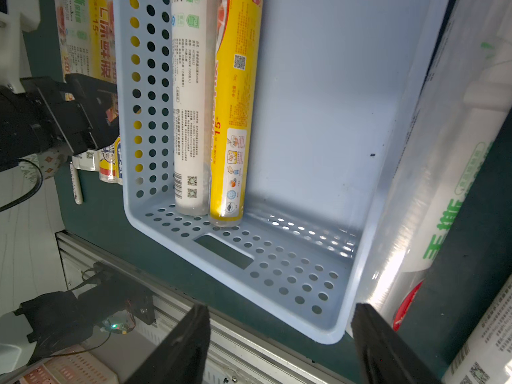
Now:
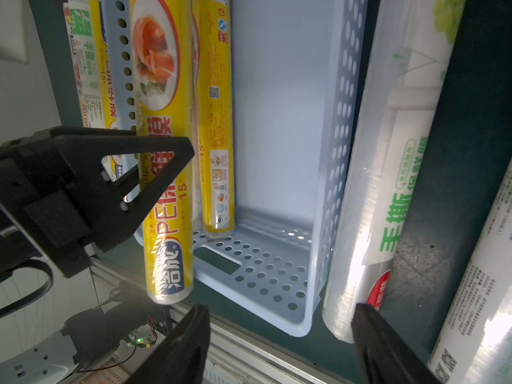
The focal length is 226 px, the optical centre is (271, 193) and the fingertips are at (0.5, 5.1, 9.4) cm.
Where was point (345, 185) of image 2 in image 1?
[392, 184]
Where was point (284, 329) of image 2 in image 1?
[309, 334]
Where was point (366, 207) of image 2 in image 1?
[415, 209]
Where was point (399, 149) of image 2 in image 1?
[466, 151]
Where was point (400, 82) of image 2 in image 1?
[483, 76]
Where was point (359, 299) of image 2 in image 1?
[390, 307]
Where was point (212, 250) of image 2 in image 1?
[219, 240]
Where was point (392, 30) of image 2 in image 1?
[480, 16]
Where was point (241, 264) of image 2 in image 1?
[254, 258]
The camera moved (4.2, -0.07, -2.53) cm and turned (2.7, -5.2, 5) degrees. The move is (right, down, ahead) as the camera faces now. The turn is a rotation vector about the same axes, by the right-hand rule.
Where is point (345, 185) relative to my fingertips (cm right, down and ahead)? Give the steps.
Match in image 1: (392, 184)
Lens distortion: small
Without the rotation = (392, 184) rotated by (-2.7, 5.2, -5) degrees = (419, 182)
Disparity in x = 419 - 345 = 74 px
Pixels from centre = 419 - 271 = 148 px
Depth = (focal length × move right - pixels from centre × move ahead) / disparity = (226 × 4.2 - 148 × (-2.53)) / 74 = (949.2 - (-374.44)) / 74 = 1323.64 / 74 = 17.9 cm
Right of the camera = (x - centre x) × depth / focal length = (345 - 271) × 17.9 / 226 = 5.9 cm
Down from the camera = (y - centre y) × depth / focal length = (185 - 193) × 17.9 / 226 = -0.6 cm
Offset = (right, down, depth) - fingertips = (5.9, -0.6, 17.9) - (0.5, 5.1, 9.4) = (5.4, -5.7, 8.5) cm
Between the fingers? no
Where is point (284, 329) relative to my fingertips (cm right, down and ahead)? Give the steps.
Match in image 1: (309, 334)
Lens distortion: small
Without the rotation = (309, 334) rotated by (-2.7, 5.2, -5) degrees = (345, 348)
Disparity in x = 345 - 284 = 61 px
Pixels from centre = 345 - 271 = 74 px
Depth = (focal length × move right - pixels from centre × move ahead) / disparity = (226 × 4.2 - 74 × (-2.53)) / 61 = (949.2 - (-187.22)) / 61 = 1136.42 / 61 = 18.6 cm
Right of the camera ≈ 1.1 cm
Down from the camera ≈ 10.4 cm
Offset = (right, down, depth) - fingertips = (1.1, 10.4, 18.6) - (0.5, 5.1, 9.4) = (0.6, 5.3, 9.2) cm
Between the fingers? no
